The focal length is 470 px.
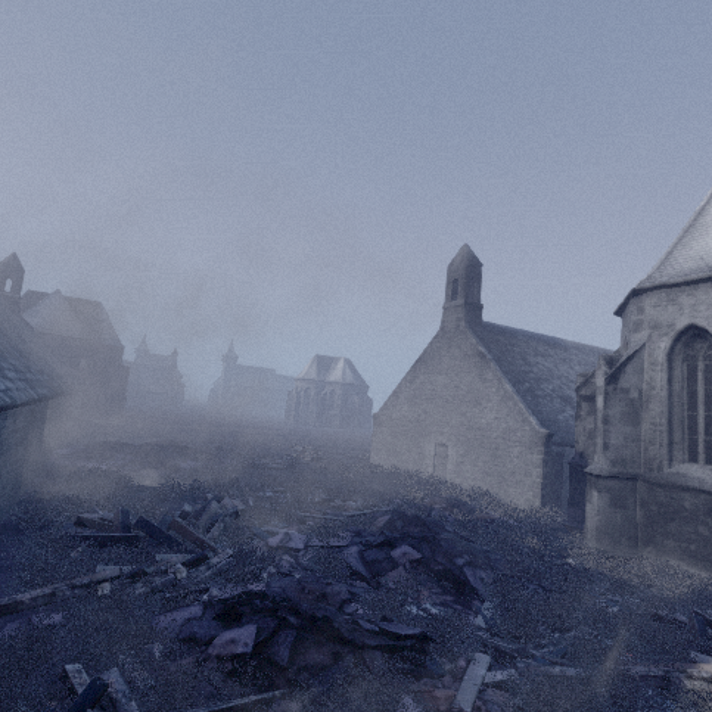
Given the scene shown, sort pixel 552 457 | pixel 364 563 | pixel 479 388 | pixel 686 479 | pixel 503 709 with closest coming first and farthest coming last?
pixel 503 709
pixel 364 563
pixel 686 479
pixel 552 457
pixel 479 388

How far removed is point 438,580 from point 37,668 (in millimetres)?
6802

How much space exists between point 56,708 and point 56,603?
253 centimetres

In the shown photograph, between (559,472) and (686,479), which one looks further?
(559,472)

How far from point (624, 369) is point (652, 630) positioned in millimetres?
7351

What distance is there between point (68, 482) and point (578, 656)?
14.9m

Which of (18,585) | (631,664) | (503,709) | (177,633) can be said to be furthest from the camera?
(18,585)

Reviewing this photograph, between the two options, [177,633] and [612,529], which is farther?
[612,529]

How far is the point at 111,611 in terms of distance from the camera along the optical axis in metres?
6.27

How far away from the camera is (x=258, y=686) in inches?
210

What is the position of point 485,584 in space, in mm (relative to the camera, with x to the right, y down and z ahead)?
(2412, 4279, 8887)

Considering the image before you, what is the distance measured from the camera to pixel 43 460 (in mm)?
17492

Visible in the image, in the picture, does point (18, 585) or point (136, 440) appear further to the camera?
point (136, 440)

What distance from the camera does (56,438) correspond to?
21.6 metres

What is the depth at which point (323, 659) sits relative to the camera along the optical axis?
5.55 meters

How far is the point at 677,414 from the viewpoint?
12655mm

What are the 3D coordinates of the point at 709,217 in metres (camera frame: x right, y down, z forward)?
(9.97, -3.89, 13.58)

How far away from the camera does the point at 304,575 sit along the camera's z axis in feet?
29.1

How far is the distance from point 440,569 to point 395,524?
3.09 meters

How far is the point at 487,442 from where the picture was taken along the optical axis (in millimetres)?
22299

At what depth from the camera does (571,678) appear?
232 inches

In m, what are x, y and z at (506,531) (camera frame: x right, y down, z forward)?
(4.11, 4.83, 13.06)

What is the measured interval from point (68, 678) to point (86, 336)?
47.2m
